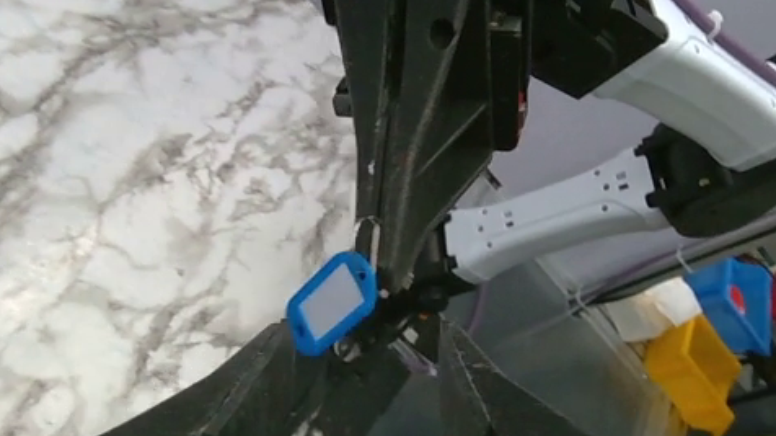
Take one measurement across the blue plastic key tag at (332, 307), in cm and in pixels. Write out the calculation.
Real size ≈ 2.1 cm
Opposite edges: (308, 280), (352, 328)
Size in the image = √((352 − 308)² + (328 − 280)²) = 65 px
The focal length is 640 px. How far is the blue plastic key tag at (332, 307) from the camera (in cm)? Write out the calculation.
Depth = focal length × real size ÷ size in the image = 640 × 2.1 ÷ 65 = 20.7 cm
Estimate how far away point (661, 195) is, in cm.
51.0
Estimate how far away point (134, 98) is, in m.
0.639
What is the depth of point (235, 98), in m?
0.717
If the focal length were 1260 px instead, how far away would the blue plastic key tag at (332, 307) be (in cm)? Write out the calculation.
Depth = focal length × real size ÷ size in the image = 1260 × 2.1 ÷ 65 = 40.7 cm
